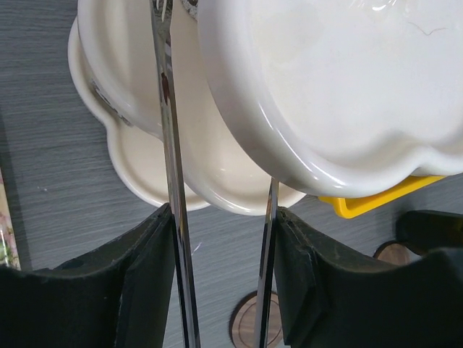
<question>how far sideways is the wooden coaster at (243, 317) from the tool tip
(Unit: mm)</question>
<answer>right 18 mm</answer>
<question>Quick check: fingertips to the wooden coaster at (243, 317), along the approach axis, how far? (Unit: mm)</question>
<answer>14 mm</answer>
